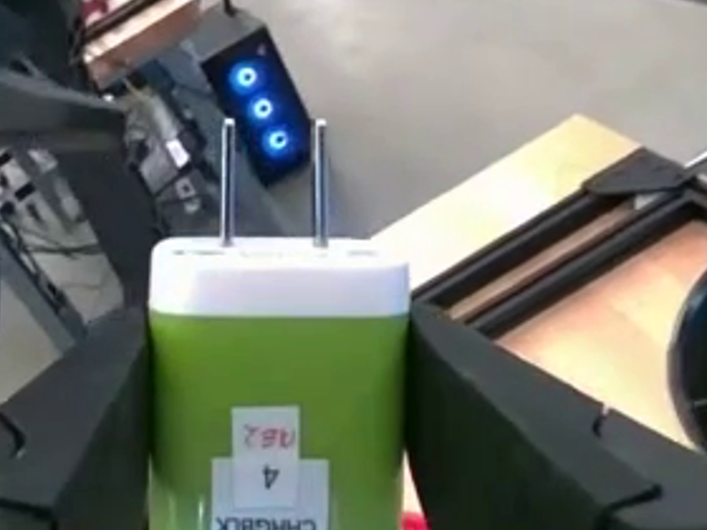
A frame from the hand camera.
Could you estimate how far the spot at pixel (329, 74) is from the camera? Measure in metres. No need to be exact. 3.18 m
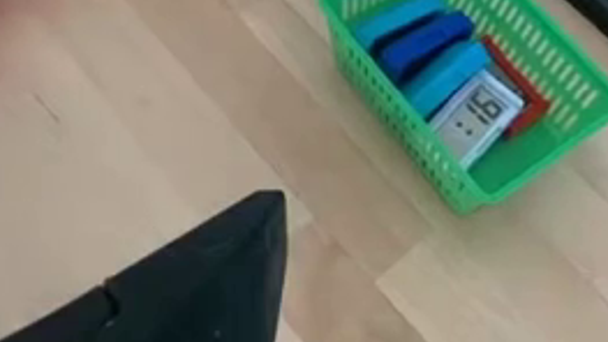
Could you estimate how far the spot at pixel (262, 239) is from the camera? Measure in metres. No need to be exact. 0.09 m
